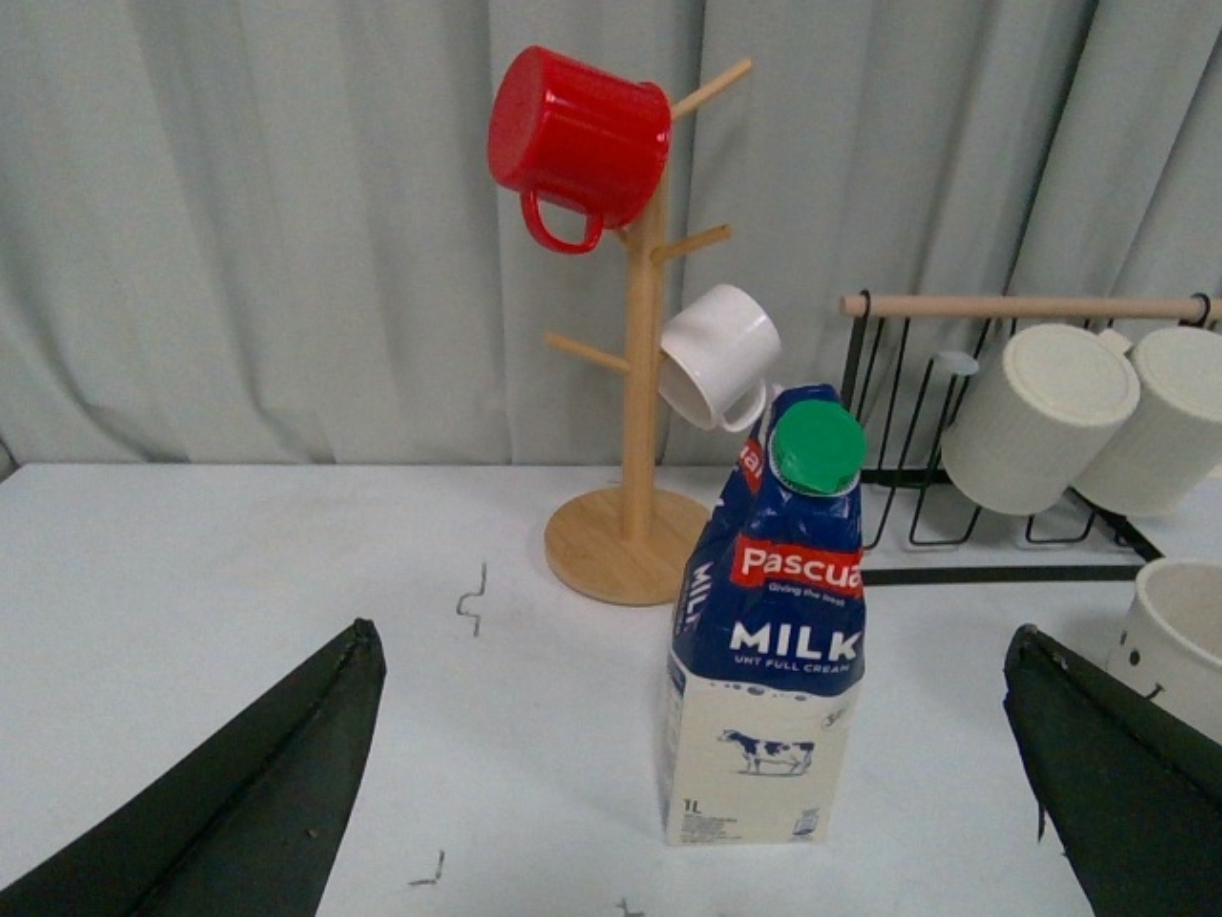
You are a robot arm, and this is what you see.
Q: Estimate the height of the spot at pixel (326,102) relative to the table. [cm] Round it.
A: 28
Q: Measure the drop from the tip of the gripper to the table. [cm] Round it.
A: 26
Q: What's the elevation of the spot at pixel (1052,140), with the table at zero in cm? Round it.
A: 26
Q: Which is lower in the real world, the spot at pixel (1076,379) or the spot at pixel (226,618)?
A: spot at pixel (226,618)
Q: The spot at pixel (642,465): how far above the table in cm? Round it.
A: 8
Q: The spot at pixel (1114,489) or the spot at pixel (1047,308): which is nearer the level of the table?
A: spot at pixel (1114,489)
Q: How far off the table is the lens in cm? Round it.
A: 33
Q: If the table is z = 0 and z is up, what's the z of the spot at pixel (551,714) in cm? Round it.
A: 0
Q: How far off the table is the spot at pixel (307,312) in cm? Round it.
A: 14
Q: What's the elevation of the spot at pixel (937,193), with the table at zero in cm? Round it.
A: 23
